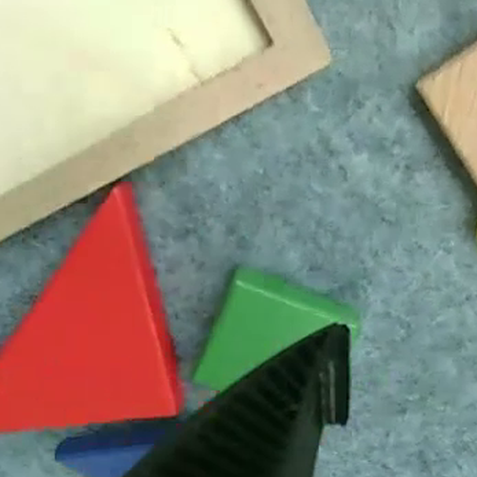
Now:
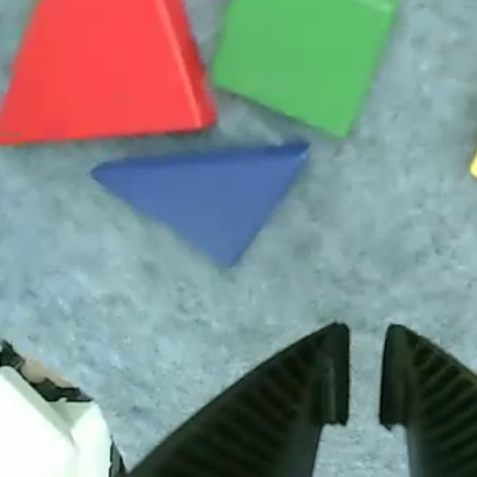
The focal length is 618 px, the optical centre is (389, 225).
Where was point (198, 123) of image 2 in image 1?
[173, 410]
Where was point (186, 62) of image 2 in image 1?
[168, 363]
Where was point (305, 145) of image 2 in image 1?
hidden
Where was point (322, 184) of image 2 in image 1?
hidden
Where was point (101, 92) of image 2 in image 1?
[79, 390]
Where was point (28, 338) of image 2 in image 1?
out of view
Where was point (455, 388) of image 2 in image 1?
on the gripper
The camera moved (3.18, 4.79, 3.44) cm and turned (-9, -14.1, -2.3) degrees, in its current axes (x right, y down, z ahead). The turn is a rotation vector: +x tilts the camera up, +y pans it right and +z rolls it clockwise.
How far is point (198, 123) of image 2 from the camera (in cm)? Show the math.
In image 1: (173, 410)
Lens distortion: small
Without the rotation = (173, 410) rotated by (9, 14.1, 2.3) degrees = (333, 296)
Shift in y = 296 − 123 = 173 px
Pixels from centre = 296 − 225 = 71 px
Depth = (focal length × move down − pixels from centre × move ahead) ÷ shift = (618 × 4.79 − 71 × 3.44) ÷ 173 = (2960.22 − 244.24) ÷ 173 = 2715.98 ÷ 173 = 15.7 cm
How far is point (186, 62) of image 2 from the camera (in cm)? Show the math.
In image 1: (168, 363)
Lens distortion: small
Without the rotation = (168, 363) rotated by (9, 14.1, 2.3) degrees = (329, 253)
Shift in y = 253 − 62 = 191 px
Pixels from centre = 253 − 225 = 28 px
Depth = (focal length × move down − pixels from centre × move ahead) ÷ shift = (618 × 4.79 − 28 × 3.44) ÷ 191 = (2960.22 − 96.32) ÷ 191 = 2863.9 ÷ 191 = 15.0 cm
